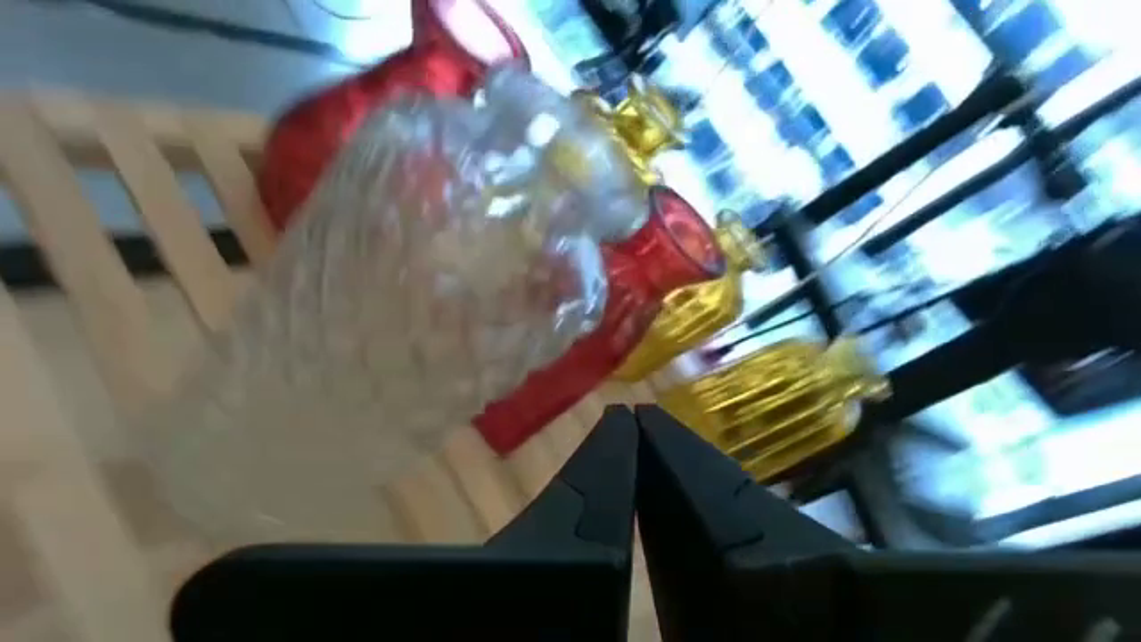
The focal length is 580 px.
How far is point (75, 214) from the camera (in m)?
0.160
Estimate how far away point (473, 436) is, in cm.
22.2
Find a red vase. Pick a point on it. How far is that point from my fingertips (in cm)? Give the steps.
Where the fingertips would meet: at (629, 427), depth ≈ 11.0 cm
Red vase: at (667, 257), depth ≈ 18.3 cm
Ahead = object depth − fingertip depth = 18.3 − 11.0 = 7.3 cm
Right of the fingertips ≈ 1.9 cm
Down from the fingertips ≈ -4.1 cm
Distance = √(ahead² + right² + down²) = √(7.3² + 1.9² + (-4.1)²) = 8.6 cm
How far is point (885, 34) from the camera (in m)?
1.870
